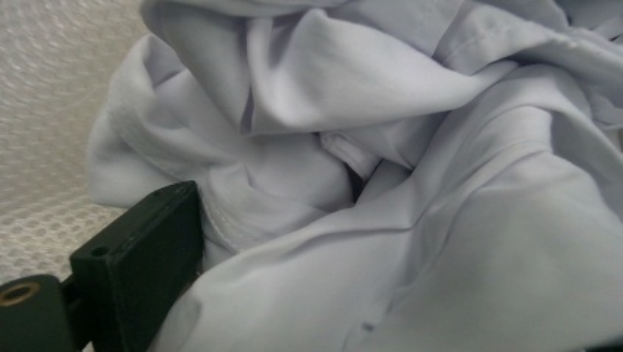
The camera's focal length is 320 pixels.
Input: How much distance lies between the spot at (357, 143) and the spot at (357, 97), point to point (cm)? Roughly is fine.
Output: Roughly 2cm.
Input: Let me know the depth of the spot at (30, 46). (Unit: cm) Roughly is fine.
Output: Roughly 16cm.
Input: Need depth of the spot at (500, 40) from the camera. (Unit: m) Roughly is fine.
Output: Roughly 0.07m.
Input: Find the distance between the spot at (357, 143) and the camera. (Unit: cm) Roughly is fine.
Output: Roughly 8cm.
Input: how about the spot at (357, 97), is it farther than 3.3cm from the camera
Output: Yep.
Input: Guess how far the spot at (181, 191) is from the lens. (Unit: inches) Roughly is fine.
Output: Roughly 3in.
